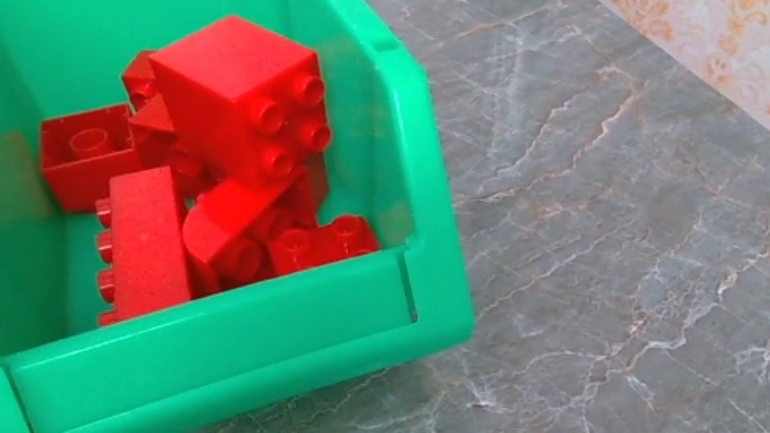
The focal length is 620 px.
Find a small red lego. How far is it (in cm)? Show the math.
Position in the image: (86, 150)
Endpoints: (41, 171), (135, 150)
Span in the image = √((135 − 41)² + (171 − 150)²) = 96 px
Real span ≈ 3.3 cm
Distance from the camera = focal length × real span ÷ span in the image = 620 × 3.3 ÷ 96 = 21.3 cm
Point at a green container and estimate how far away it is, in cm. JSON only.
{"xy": [29, 16], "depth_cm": 21.7}
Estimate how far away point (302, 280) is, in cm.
14.9
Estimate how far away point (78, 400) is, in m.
0.136
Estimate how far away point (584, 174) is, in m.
0.242
